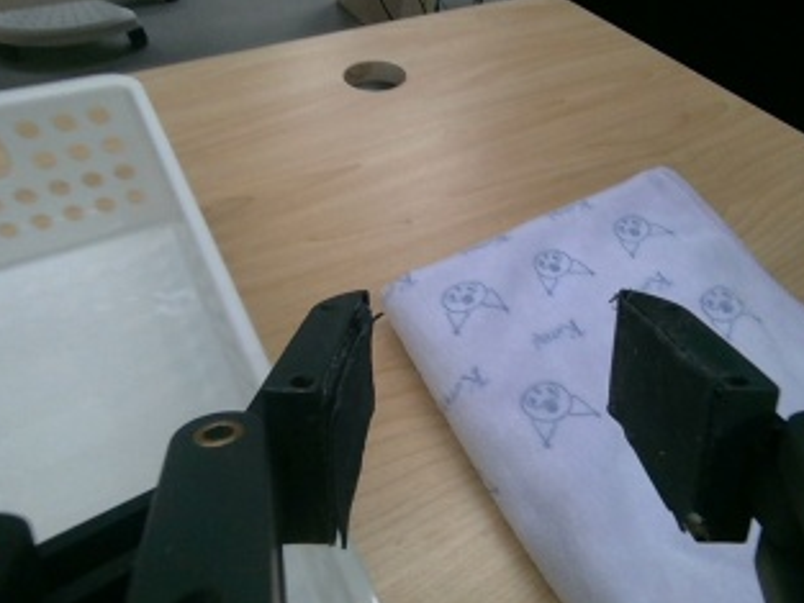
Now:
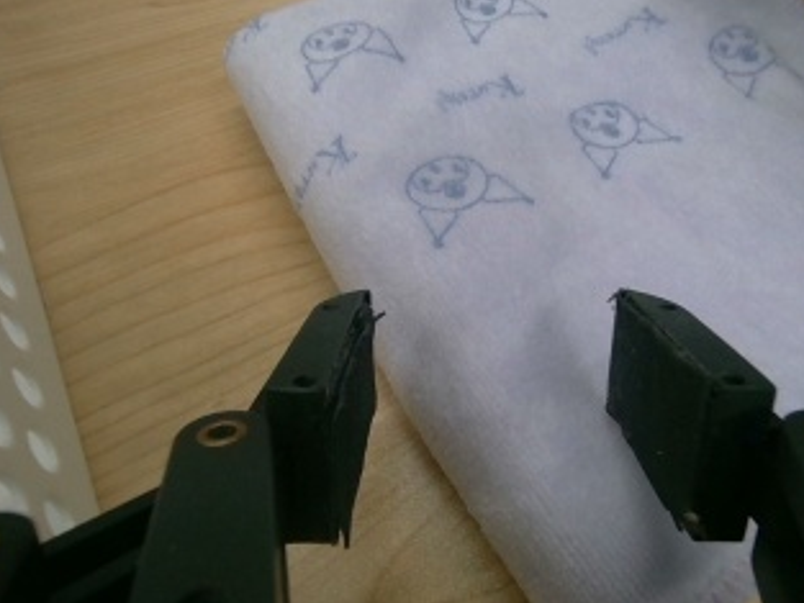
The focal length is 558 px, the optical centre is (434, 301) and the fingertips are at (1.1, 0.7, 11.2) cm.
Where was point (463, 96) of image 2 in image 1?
[548, 337]
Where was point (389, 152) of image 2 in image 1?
[508, 378]
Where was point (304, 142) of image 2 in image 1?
[451, 369]
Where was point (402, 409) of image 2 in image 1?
[522, 547]
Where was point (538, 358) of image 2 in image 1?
[613, 518]
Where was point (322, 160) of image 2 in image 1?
[465, 382]
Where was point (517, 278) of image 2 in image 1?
[597, 468]
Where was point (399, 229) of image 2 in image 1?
[521, 433]
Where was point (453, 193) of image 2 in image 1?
[550, 408]
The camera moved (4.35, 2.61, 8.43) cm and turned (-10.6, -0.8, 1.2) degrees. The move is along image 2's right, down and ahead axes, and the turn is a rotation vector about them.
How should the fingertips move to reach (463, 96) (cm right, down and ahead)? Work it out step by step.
In image 1: (548, 337)
Lens distortion: small
Corrected for the turn = (548, 337) rotated by (10.6, 0.8, -1.2) degrees = (556, 231)
Parallax in y = 231 - 96 = 135 px
Pixels from centre = 231 - 301 = -70 px
Depth = (focal length × move down - pixels from centre × move ahead) / parallax = (558 × 2.61 - (-70) × 8.43) / 135 = (1456.38 - (-590.1)) / 135 = 2046.48 / 135 = 15.2 cm
Right of the camera = (x - centre x) × depth / focal length = (463 - 434) × 15.2 / 558 = 0.8 cm
Down from the camera = (y - centre y) × depth / focal length = (96 - 301) × 15.2 / 558 = -5.6 cm
Offset = (right, down, depth) - fingertips = (0.8, -5.6, 15.2) - (1.1, 0.7, 11.2) = (-0.3, -6.3, 4.0) cm
If I closed now, would that point be between the fingertips? no
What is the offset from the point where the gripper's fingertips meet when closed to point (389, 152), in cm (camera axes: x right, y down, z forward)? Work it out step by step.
In image 1: (508, 378)
Lens distortion: small
Corrected for the turn = (508, 378) rotated by (10.6, 0.8, -1.2) degrees = (516, 273)
Parallax in x = 516 - 389 = 127 px
Pixels from centre = 516 - 434 = 82 px
Depth = (focal length × move right - pixels from centre × move ahead) / parallax = (558 × 4.35 - 82 × 8.43) / 127 = (2427.3 - 691.26) / 127 = 1736.04 / 127 = 13.7 cm
Right of the camera = (x - centre x) × depth / focal length = (389 - 434) × 13.7 / 558 = -1.1 cm
Down from the camera = (y - centre y) × depth / focal length = (152 - 301) × 13.7 / 558 = -3.7 cm
Offset = (right, down, depth) - fingertips = (-1.1, -3.7, 13.7) - (1.1, 0.7, 11.2) = (-2.2, -4.4, 2.5) cm
If I closed now, would that point be between the fingertips? no
